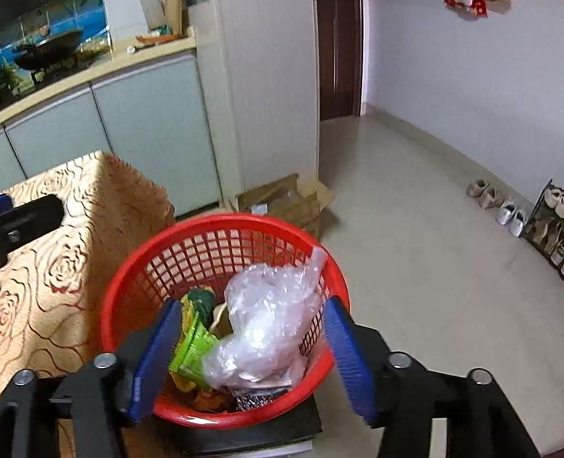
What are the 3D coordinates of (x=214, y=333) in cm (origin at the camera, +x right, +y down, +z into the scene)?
(-6.6, 10.5, 27.6)

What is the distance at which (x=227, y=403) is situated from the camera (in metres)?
0.266

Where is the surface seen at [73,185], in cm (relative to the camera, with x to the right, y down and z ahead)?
(-30.9, -6.6, 35.9)

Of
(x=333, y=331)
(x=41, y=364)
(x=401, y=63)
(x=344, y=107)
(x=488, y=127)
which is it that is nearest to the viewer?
(x=333, y=331)

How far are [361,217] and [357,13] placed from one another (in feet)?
4.915

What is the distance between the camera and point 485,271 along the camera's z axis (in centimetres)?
103.0

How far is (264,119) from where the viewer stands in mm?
887

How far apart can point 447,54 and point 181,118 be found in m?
1.537

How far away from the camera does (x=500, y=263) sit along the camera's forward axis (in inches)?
41.38

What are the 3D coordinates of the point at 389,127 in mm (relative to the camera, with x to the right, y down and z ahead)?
(807, -738, 1996)

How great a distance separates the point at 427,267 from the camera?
1.073m

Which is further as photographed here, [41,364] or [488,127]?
[488,127]

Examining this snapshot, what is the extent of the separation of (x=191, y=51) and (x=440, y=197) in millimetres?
1337

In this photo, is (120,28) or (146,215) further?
(120,28)

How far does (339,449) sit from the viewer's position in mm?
627

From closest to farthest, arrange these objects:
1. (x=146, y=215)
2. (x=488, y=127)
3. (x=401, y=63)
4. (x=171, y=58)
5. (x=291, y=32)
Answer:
(x=146, y=215) → (x=291, y=32) → (x=171, y=58) → (x=488, y=127) → (x=401, y=63)

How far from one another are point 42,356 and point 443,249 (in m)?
1.315

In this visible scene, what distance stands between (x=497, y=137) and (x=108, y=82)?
1871mm

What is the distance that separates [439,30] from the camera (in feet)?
4.168

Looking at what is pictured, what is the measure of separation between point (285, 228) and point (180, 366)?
161 mm

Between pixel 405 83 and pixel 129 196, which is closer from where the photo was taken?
pixel 129 196

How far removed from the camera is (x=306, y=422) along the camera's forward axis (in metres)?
0.303

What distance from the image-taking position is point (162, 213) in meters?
0.601
